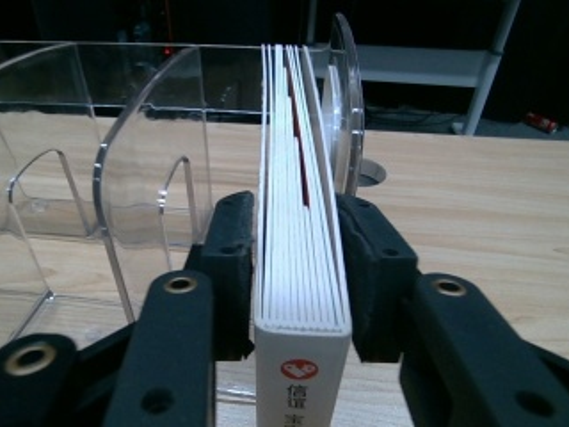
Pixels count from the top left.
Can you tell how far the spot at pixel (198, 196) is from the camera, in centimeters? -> 24.5
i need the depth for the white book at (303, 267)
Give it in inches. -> 3.2
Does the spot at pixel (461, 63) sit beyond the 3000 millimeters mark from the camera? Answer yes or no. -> no
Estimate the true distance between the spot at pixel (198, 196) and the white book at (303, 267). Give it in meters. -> 0.175
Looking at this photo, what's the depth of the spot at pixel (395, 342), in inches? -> 3.2
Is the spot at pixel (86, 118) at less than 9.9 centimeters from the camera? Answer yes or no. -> no
